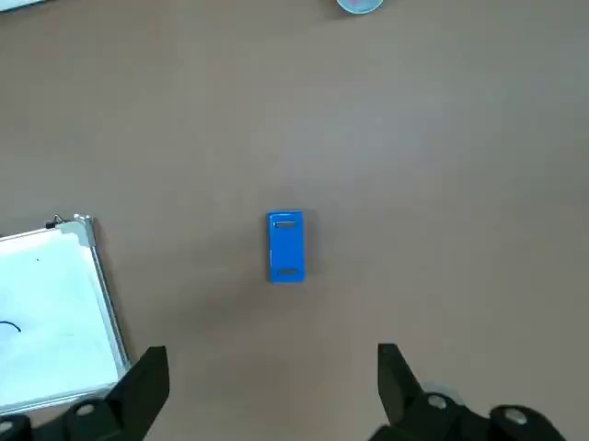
Query: would the eraser be more than 2 cm across
Result: Yes.
Query: How long is the eraser from one end to the other? Answer in cm.
Result: 11.2
